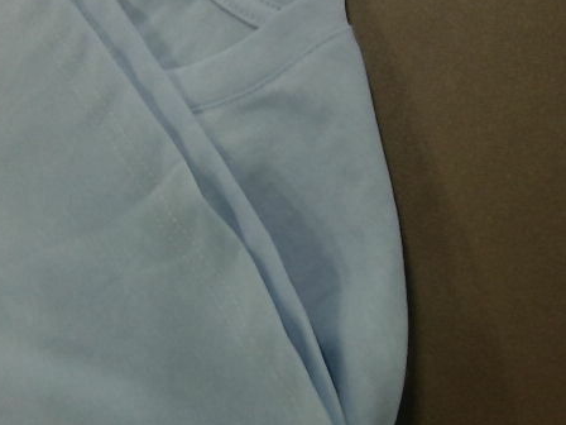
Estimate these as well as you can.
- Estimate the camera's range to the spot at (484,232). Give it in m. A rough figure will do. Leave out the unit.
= 0.16
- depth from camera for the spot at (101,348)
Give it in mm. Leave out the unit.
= 203
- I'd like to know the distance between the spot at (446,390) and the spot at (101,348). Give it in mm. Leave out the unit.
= 117
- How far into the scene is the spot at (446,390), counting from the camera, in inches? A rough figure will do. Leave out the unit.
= 6
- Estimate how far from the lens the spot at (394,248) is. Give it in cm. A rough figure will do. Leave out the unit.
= 17
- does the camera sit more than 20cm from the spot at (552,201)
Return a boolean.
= False
